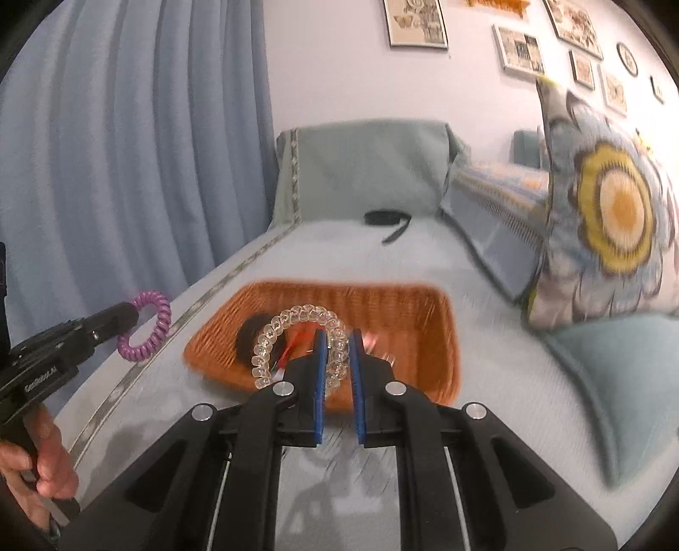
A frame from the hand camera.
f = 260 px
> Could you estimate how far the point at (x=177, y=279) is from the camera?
0.658 metres
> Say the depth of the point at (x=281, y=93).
1.112 metres
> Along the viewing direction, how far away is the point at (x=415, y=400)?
0.074 metres
